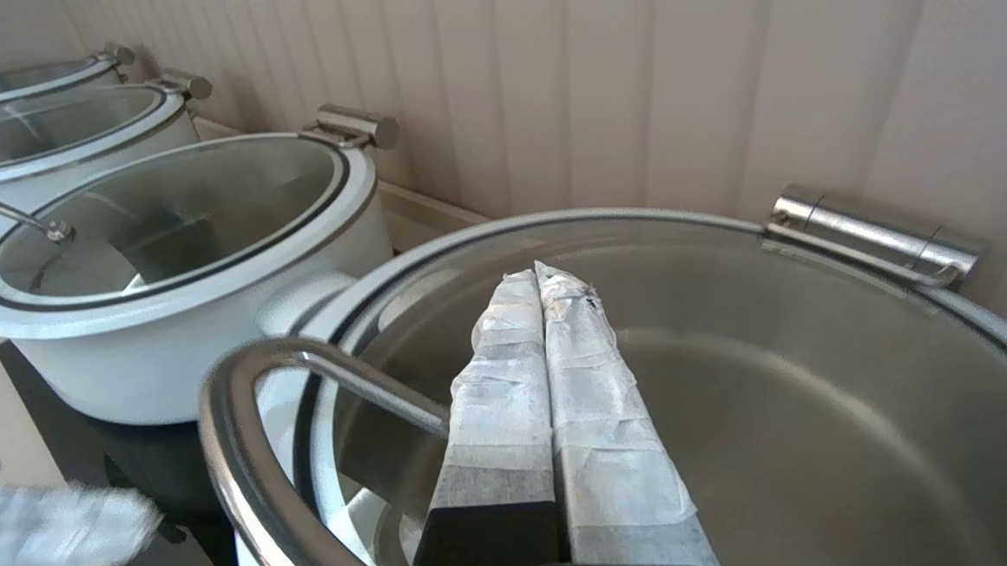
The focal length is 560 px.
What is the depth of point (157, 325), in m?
0.366
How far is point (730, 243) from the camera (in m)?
0.348
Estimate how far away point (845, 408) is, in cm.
31.8
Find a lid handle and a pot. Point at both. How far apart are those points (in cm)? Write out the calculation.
Lid handle: pixel (58, 231), depth: about 41.1 cm
Pot: pixel (227, 228), depth: about 54.4 cm
Difference in the image plane: about 6.7 cm
Depth difference = 54.4 - 41.1 = 13.3 cm
Straight-line distance = sqrt(difference in the image plane^2 + depth difference^2) = sqrt(6.7^2 + 13.3^2) = 14.9 cm
